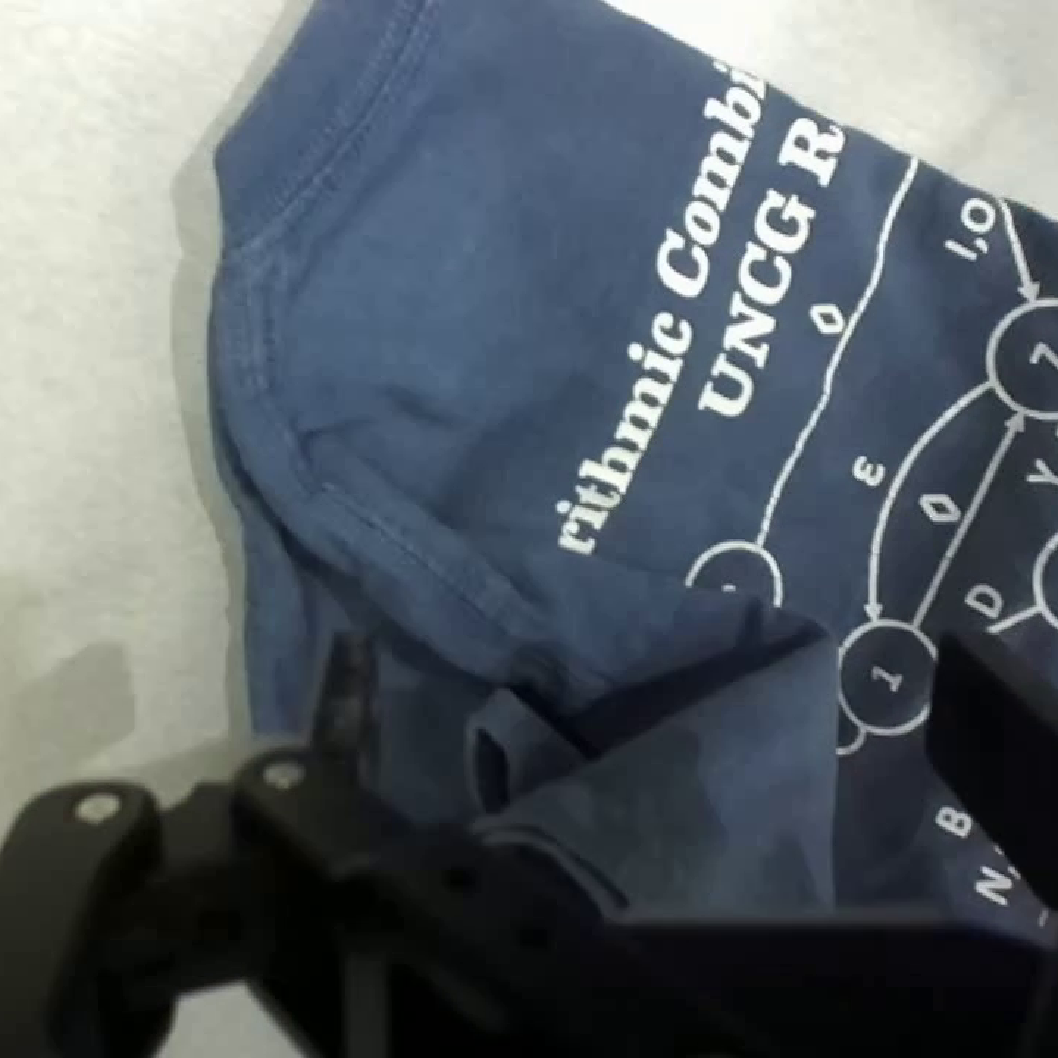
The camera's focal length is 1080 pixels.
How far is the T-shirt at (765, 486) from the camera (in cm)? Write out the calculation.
Real size ≈ 17.7 cm
Edges: (577, 877), (921, 164)
Size in pixels = √((921 - 577)² + (877 - 164)²) = 792 px
Distance from the camera = focal length · real size / size in pixels = 1080 · 17.7 / 792 = 24.1 cm
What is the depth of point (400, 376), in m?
0.232
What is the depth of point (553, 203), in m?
0.228
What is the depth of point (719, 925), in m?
0.098
